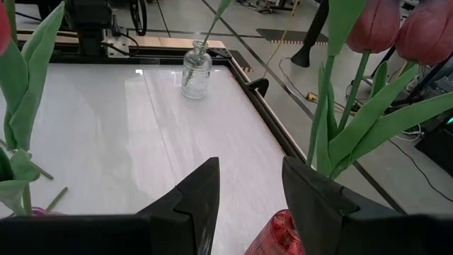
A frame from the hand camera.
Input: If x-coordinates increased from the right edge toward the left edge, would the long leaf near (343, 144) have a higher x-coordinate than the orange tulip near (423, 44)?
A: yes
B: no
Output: A
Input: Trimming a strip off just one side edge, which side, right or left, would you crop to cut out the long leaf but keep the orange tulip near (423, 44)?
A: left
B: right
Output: A
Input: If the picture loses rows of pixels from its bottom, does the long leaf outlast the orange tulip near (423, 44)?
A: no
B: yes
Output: A
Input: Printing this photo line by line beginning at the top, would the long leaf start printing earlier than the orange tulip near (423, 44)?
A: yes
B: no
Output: B
